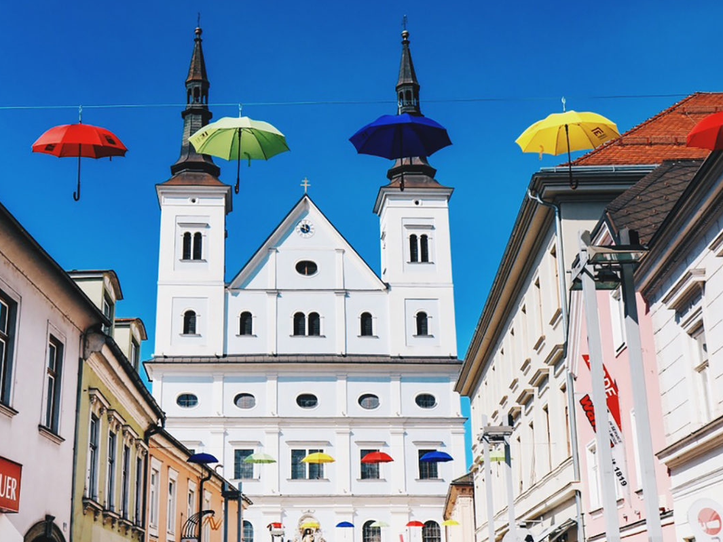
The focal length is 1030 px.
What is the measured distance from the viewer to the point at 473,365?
39.3 m

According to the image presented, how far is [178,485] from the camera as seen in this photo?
29.5 metres

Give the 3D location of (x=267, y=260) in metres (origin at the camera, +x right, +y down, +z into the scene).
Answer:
(-6.12, -0.66, 67.17)

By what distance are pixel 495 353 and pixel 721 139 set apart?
24538 mm

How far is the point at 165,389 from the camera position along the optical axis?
204 feet

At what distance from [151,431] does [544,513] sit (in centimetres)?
1004

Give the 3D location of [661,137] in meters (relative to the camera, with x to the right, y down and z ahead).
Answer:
(7.18, -3.21, 25.04)

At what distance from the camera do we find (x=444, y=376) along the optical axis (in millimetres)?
64891

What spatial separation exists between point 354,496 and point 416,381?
8.17 meters

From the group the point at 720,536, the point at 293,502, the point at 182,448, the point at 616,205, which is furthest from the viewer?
the point at 293,502

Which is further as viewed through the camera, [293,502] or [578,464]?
[293,502]

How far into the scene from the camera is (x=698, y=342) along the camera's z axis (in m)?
15.0

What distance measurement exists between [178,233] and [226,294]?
5.27 m

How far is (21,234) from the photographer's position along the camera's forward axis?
46.6 feet

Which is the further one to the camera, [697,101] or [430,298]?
[430,298]

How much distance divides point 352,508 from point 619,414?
4399cm

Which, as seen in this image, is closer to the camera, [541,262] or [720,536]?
[720,536]

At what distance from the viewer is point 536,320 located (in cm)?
2558

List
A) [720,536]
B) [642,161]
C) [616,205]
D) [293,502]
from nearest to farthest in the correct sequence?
[720,536], [616,205], [642,161], [293,502]

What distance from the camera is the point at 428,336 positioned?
6619 centimetres

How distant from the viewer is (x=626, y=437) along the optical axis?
751 inches

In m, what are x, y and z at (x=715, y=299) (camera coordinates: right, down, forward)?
(4.63, 0.37, 13.73)

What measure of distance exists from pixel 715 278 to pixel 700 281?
17.7 inches
